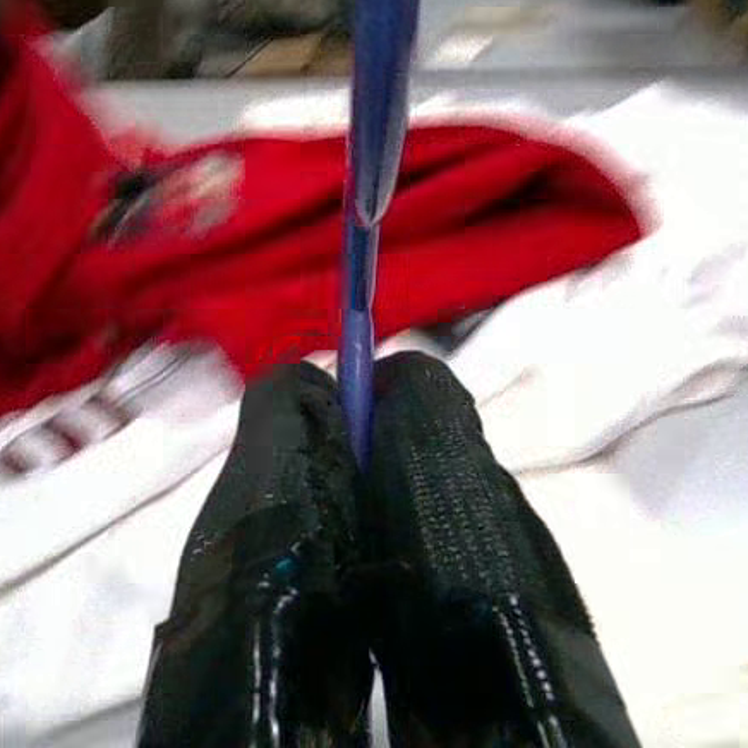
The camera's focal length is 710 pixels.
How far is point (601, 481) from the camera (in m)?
0.24
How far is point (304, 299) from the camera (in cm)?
28.3
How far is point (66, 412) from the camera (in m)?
0.29
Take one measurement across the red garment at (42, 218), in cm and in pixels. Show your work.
Actual size: about 14.8 cm
Edge pixels: (10, 31), (71, 386)
Size in pixels = sqrt((71 - 10)^2 + (386 - 31)^2) = 360 px
